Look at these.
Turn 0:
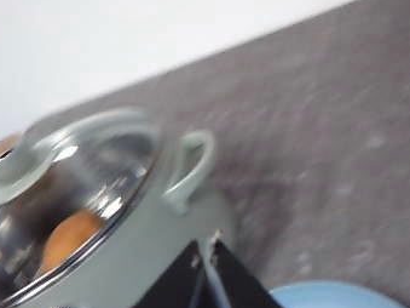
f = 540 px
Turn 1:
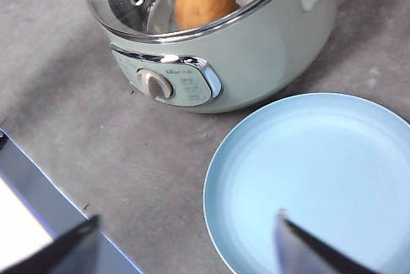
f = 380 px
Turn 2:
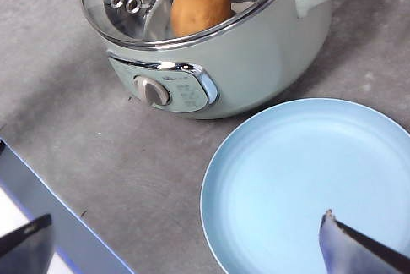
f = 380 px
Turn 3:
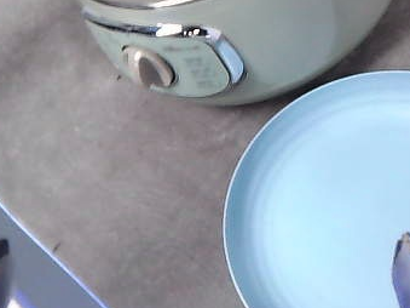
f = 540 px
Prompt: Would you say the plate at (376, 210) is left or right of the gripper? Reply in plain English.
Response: Right, as far as I can tell.

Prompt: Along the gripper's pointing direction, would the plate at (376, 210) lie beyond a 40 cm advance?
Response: No.

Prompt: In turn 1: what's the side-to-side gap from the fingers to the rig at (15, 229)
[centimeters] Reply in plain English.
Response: About 21.0 cm left, I think.

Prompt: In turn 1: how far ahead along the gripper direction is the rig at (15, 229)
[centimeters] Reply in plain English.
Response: About 28.1 cm along the axis.

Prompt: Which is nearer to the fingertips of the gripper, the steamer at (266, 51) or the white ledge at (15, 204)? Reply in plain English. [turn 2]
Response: That would be the steamer.

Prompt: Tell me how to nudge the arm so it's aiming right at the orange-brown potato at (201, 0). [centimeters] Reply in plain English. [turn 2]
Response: Go 1.3 cm right and 7.5 cm up.

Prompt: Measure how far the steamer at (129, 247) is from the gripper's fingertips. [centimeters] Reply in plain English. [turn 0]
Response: The steamer at (129, 247) is 24.7 cm away.

